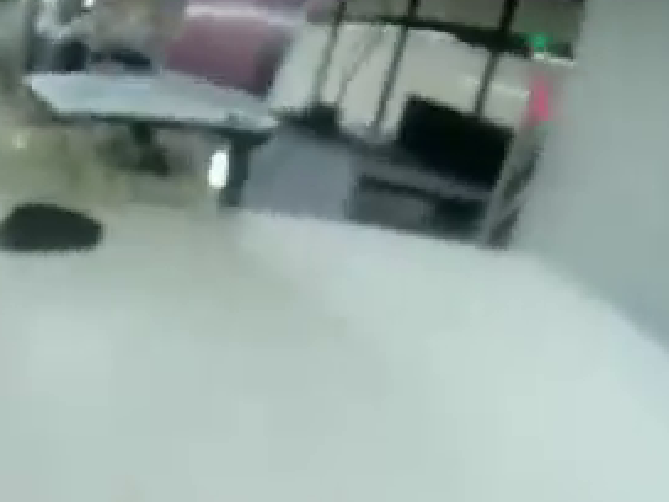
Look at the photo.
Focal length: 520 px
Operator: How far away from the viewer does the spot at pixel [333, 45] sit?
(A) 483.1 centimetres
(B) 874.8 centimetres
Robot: (A) 483.1 centimetres
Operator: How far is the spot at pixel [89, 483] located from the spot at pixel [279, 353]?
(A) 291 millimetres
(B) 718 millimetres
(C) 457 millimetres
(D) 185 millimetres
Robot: (D) 185 millimetres
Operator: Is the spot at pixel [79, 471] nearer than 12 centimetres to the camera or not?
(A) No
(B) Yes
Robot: (A) No
